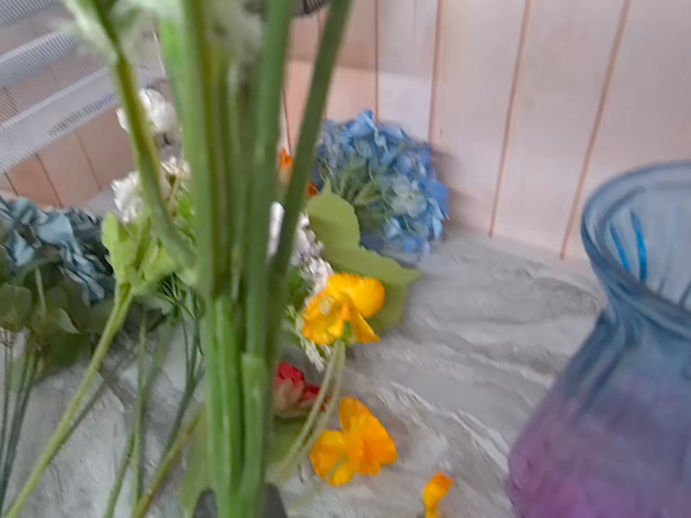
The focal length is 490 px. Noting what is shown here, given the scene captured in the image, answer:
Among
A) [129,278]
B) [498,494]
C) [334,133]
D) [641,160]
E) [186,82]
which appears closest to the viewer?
[186,82]

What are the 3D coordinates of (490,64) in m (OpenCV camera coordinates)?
(0.129, -0.172, 0.492)

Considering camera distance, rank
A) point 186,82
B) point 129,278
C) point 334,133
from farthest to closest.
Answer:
point 334,133
point 129,278
point 186,82

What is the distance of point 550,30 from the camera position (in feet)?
1.49

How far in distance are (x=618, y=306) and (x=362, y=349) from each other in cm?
26.5

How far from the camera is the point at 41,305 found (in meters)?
0.41

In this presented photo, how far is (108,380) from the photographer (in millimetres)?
447

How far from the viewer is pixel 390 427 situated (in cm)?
41.3

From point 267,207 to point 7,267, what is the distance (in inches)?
18.80

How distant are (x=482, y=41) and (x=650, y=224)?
0.29m

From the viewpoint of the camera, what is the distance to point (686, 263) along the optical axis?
0.845 ft

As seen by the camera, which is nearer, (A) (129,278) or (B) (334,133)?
(A) (129,278)

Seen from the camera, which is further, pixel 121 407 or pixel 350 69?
pixel 350 69

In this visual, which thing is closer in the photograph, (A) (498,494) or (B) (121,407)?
(A) (498,494)

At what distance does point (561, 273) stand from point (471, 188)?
120 millimetres

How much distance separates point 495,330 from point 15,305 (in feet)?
1.45

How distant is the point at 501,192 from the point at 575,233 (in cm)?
7.6

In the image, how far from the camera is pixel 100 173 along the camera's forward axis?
2.472 ft

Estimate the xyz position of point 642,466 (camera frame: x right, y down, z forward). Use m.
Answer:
(0.129, 0.088, 0.263)

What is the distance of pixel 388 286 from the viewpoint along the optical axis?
46.9cm

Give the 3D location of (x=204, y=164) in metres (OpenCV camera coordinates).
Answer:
(-0.019, -0.012, 0.062)

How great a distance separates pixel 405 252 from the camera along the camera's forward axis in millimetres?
554

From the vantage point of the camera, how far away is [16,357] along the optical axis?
1.539 feet
